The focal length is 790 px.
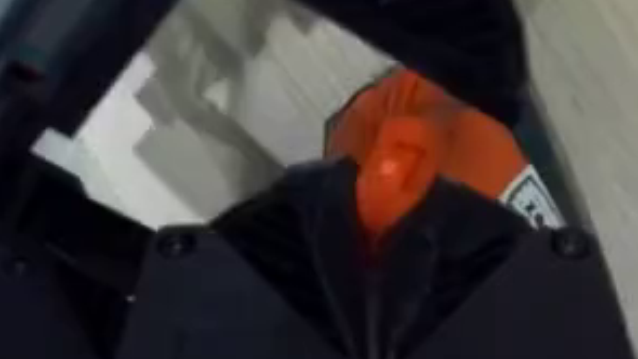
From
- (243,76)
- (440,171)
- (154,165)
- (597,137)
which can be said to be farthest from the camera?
(154,165)

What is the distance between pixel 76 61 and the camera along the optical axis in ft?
0.524

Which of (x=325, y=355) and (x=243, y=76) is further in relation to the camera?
(x=243, y=76)

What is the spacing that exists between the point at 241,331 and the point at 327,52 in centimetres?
18.2

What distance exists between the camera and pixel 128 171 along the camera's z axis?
0.345 metres

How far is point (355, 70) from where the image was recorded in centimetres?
30.6

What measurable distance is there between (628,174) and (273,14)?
149 mm

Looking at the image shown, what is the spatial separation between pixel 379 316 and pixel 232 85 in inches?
7.13

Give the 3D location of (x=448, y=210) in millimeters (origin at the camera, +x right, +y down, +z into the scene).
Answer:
(29, 7, 178)

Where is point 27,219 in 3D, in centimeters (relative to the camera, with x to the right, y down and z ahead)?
(-7.4, 1.0, 20.6)

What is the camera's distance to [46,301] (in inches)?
8.40

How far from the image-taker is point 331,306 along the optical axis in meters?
0.152

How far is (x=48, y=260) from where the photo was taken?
0.208 m

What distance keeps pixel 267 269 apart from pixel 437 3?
0.072 m

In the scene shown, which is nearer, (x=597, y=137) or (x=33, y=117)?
(x=33, y=117)

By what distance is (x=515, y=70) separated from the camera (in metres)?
0.199

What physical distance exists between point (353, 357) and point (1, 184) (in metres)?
0.111

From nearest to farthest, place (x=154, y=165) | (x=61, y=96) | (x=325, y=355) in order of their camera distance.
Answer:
1. (x=325, y=355)
2. (x=61, y=96)
3. (x=154, y=165)

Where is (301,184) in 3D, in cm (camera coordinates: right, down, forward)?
(-0.4, 0.1, 18.2)

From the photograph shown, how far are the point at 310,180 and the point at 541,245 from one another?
5.5 centimetres

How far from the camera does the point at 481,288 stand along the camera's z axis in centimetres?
15.1

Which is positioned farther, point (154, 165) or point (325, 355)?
point (154, 165)

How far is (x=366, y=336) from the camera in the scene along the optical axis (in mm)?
149
